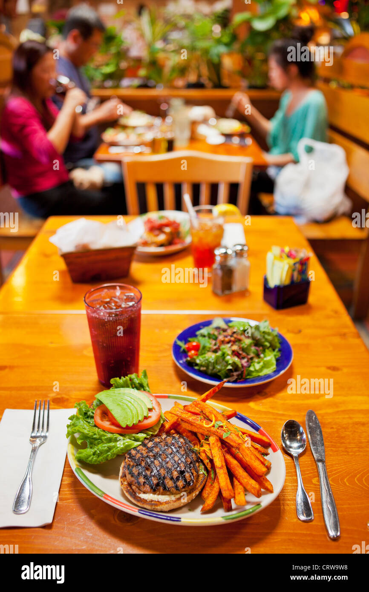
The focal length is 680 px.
The z-distance from the camera to the colorful rim plate at [189, 512] is 732 mm.
From the lens, the silver knife is about 790 mm away.
From the silver knife at [323, 474] to the point at [181, 287] it is 520 mm.
Between the point at [253, 481] and the tall drinking glass at [113, 329], the one that comes first in depth is the point at [253, 481].
From the viewpoint, the point at [181, 287] is farther than the point at [182, 363] by approximately 273 mm.
From where the picture was taken, the silver spoon is about 826 mm away.
The distance from the camera to the point at [339, 336] is 1065 mm.
